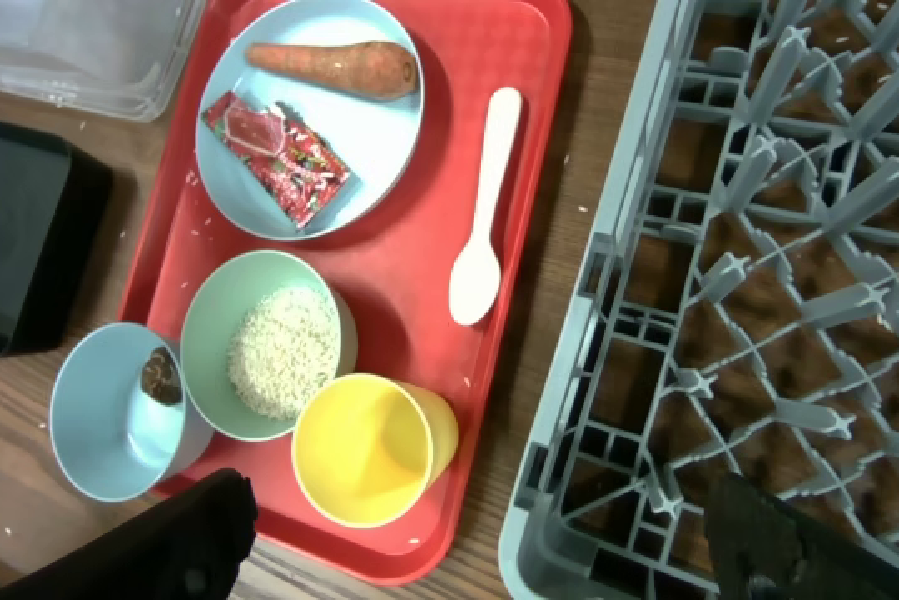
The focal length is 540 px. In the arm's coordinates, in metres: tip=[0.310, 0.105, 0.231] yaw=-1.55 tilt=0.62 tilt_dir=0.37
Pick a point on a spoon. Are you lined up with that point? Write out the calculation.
Spoon: pixel (475, 272)
Going straight down, the gripper lands at: (557, 428)
Gap right in the image: about -0.059 m
Gap up in the image: about 0.088 m
Image right, in the arm's axes = (cos(yaw), sin(yaw)) = (cos(-1.55), sin(-1.55)) = (0.021, -1.000)
Image up, in the arm's axes = (-sin(yaw), cos(yaw)) = (1.000, 0.021)
Move = gap right * image right + gap up * image up = -0.059 * (0.021, -1.000) + 0.088 * (1.000, 0.021) = (0.087, 0.061) m
Goal = tip + move = (0.310, 0.105) + (0.087, 0.061) = (0.397, 0.166) m
Distance to move = sqrt(0.087^2 + 0.061^2) = 0.106 m
Lined up (within 0.02 m)? 0.106 >= 0.02, so no
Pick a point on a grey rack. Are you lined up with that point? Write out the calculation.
Grey rack: pixel (568, 559)
Going straight down, the gripper lands at: (557, 428)
Gap right in the image: about -0.001 m
Gap up in the image: about -0.069 m
Image right, in the arm's axes = (cos(yaw), sin(yaw)) = (cos(-1.55), sin(-1.55)) = (0.021, -1.000)
Image up, in the arm's axes = (-sin(yaw), cos(yaw)) = (1.000, 0.021)
Move = gap right * image right + gap up * image up = -0.001 * (0.021, -1.000) + (-0.069) * (1.000, 0.021) = (-0.069, 0.000) m
Goal = tip + move = (0.310, 0.105) + (-0.069, 0.000) = (0.241, 0.105) m
Distance to move = sqrt((-0.069)^2 + 0.000^2) = 0.069 m
Lined up (within 0.02 m)? 0.069 >= 0.02, so no
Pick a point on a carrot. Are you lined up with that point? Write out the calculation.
Carrot: pixel (368, 69)
Going straight down, the gripper lands at: (557, 428)
Gap right in the image: about -0.127 m
Gap up in the image: about 0.224 m
Image right, in the arm's axes = (cos(yaw), sin(yaw)) = (cos(-1.55), sin(-1.55)) = (0.021, -1.000)
Image up, in the arm's axes = (-sin(yaw), cos(yaw)) = (1.000, 0.021)
Move = gap right * image right + gap up * image up = -0.127 * (0.021, -1.000) + 0.224 * (1.000, 0.021) = (0.221, 0.132) m
Goal = tip + move = (0.310, 0.105) + (0.221, 0.132) = (0.531, 0.237) m
Distance to move = sqrt(0.221^2 + 0.132^2) = 0.257 m
Lined up (within 0.02 m)? 0.257 >= 0.02, so no
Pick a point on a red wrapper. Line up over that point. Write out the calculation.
Red wrapper: pixel (275, 144)
Going straight down, the gripper lands at: (557, 428)
Gap right in the image: about -0.215 m
Gap up in the image: about 0.194 m
Image right, in the arm's axes = (cos(yaw), sin(yaw)) = (cos(-1.55), sin(-1.55)) = (0.021, -1.000)
Image up, in the arm's axes = (-sin(yaw), cos(yaw)) = (1.000, 0.021)
Move = gap right * image right + gap up * image up = -0.215 * (0.021, -1.000) + 0.194 * (1.000, 0.021) = (0.189, 0.219) m
Goal = tip + move = (0.310, 0.105) + (0.189, 0.219) = (0.499, 0.324) m
Distance to move = sqrt(0.189^2 + 0.219^2) = 0.289 m
Lined up already (within 0.02 m)? 0.289 >= 0.02, so no
